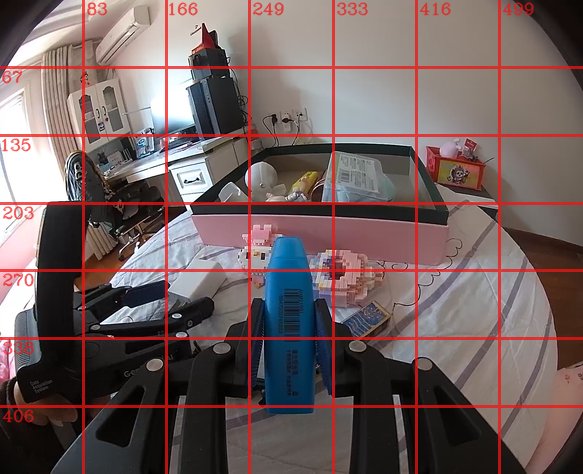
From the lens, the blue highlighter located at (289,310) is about 10.1 cm away.
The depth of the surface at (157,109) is 129.7 cm.
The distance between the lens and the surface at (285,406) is 8.6 cm.
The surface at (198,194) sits 117.4 cm from the camera.
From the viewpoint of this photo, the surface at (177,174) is 112.4 cm away.
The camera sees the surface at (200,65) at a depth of 89.9 cm.
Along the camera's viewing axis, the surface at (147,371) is 5.7 cm out.
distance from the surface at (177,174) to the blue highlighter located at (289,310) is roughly 128.7 cm
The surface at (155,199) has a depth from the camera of 158.2 cm.
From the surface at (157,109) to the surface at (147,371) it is 195.3 cm.
